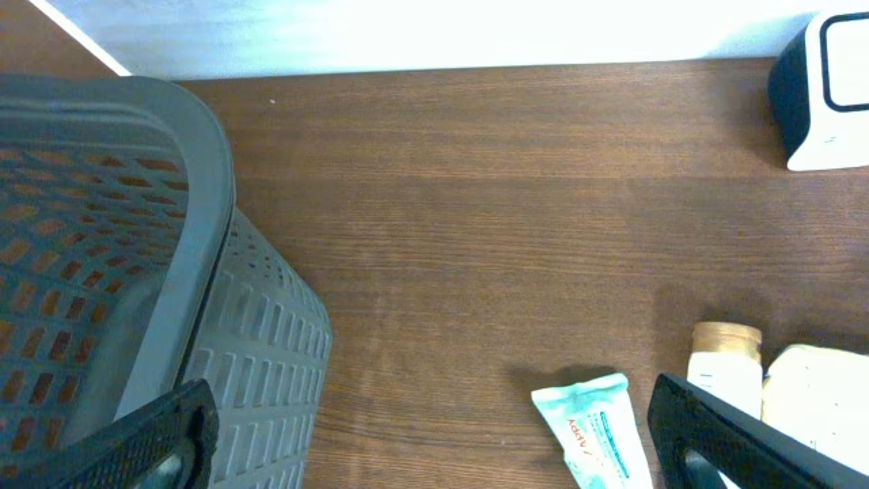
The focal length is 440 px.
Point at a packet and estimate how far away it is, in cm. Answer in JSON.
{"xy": [587, 412], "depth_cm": 35.8}
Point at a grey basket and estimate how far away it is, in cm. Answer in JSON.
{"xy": [145, 280], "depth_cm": 46.5}
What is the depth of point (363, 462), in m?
0.40
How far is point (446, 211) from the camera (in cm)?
47.5
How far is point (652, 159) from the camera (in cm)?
46.1
